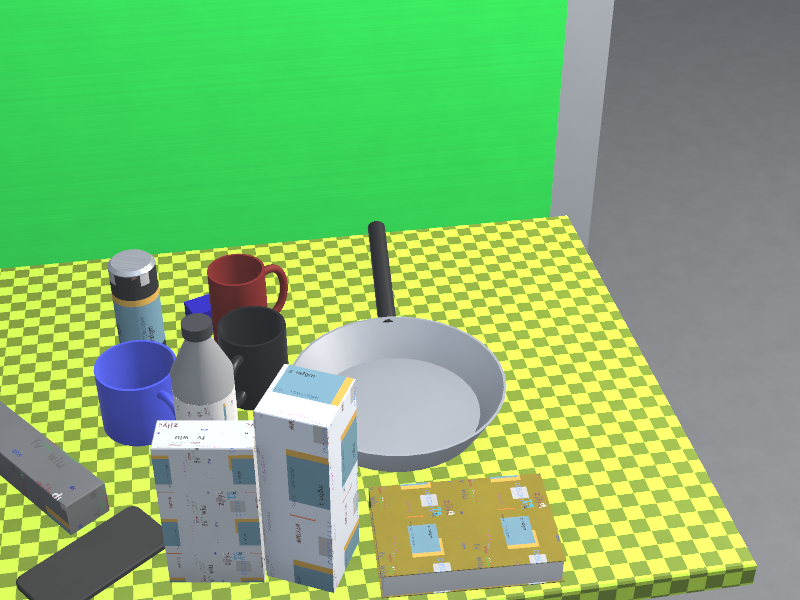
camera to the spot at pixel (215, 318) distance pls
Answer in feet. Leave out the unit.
5

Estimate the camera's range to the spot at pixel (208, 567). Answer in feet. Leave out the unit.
4

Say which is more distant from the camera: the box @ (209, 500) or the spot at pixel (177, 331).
spot at pixel (177, 331)

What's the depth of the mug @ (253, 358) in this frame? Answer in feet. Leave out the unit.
5

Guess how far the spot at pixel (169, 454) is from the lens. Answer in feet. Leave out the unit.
4

